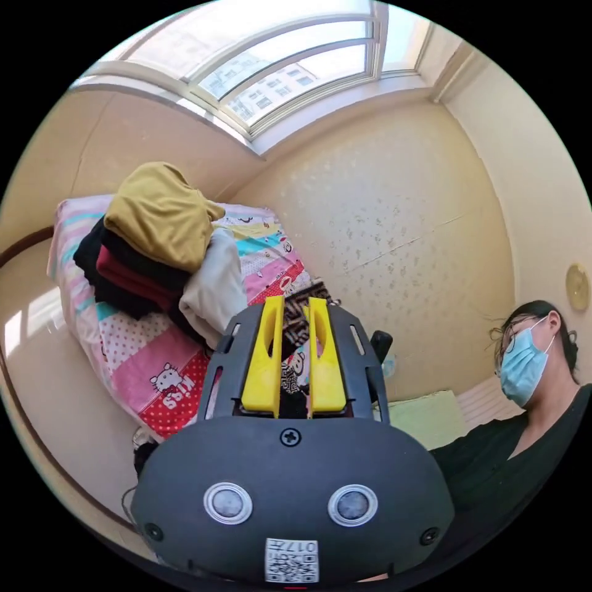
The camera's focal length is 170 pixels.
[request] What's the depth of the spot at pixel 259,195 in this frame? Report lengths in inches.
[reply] Roughly 64.4 inches.
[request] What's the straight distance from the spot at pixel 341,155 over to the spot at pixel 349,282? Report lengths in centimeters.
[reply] 129.8 centimeters or so.
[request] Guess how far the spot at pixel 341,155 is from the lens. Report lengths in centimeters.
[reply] That's 126.3 centimeters.
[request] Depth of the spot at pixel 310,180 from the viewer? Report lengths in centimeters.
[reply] 145.1 centimeters or so.
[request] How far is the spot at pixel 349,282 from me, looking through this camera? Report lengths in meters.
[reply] The depth is 1.788 meters.
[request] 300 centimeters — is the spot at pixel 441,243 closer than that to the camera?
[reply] yes
